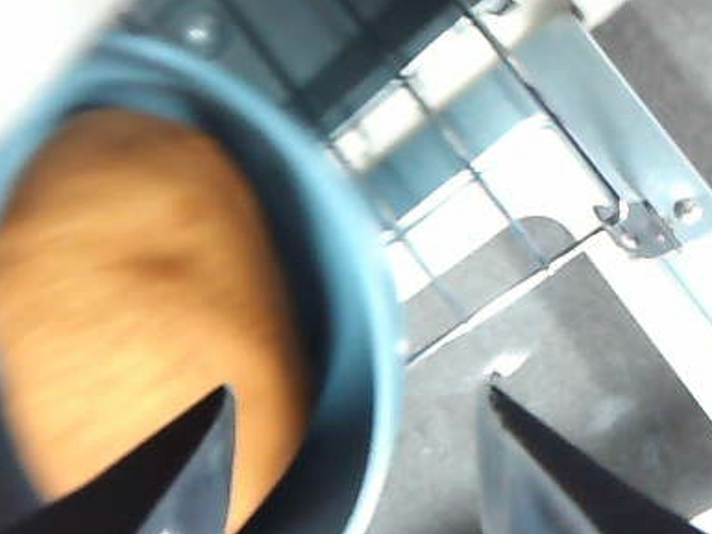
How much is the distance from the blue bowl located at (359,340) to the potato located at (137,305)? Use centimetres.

~4.3 centimetres

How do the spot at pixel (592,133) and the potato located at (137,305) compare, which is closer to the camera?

The potato located at (137,305)

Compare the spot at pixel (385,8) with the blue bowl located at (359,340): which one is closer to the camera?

The blue bowl located at (359,340)

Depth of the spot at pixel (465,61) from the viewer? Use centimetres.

~22.1 centimetres

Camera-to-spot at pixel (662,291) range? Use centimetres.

~23.7 centimetres

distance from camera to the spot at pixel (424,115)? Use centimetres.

~22.9 centimetres

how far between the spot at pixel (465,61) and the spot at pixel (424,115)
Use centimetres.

~1.8 centimetres

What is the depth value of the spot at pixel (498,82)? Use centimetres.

~22.3 centimetres

